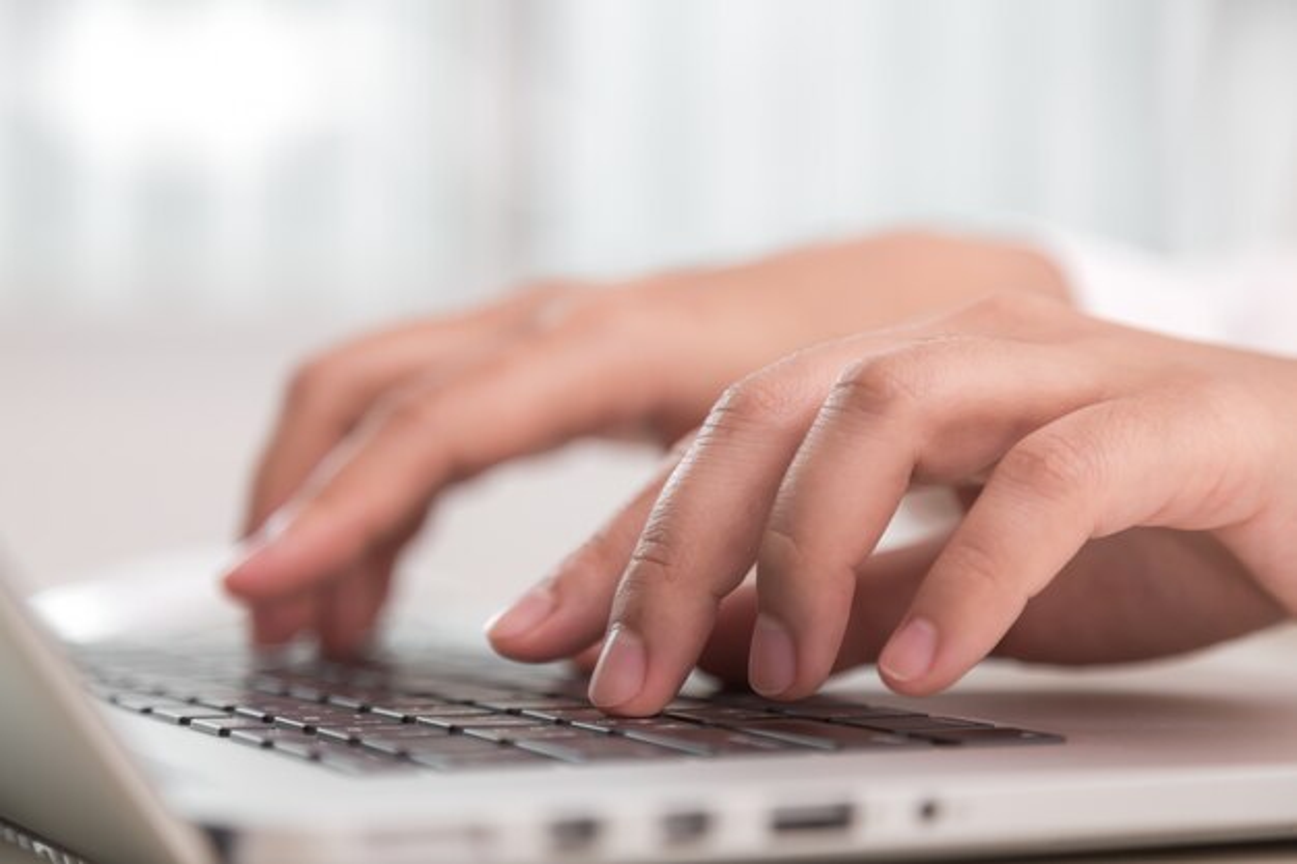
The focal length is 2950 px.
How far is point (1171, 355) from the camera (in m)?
0.565
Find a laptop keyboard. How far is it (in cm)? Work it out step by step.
Position in the image: (490, 713)
Edge pixels: (92, 688), (1061, 738)
Size in the image = √((1061 − 92)² + (738 − 688)²) = 970 px
Physical size ≈ 17.8 cm
Depth = focal length × physical size ÷ size in the image = 2950 × 17.8 ÷ 970 = 54.1 cm
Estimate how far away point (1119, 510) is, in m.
0.539
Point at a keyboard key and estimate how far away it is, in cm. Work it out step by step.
Position in the image: (823, 734)
Edge pixels: (730, 726), (918, 742)
Size in the image = √((918 − 730)² + (742 − 726)²) = 189 px
Physical size ≈ 3.3 cm
Depth = focal length × physical size ÷ size in the image = 2950 × 3.3 ÷ 189 = 51.5 cm
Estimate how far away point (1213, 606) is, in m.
0.626
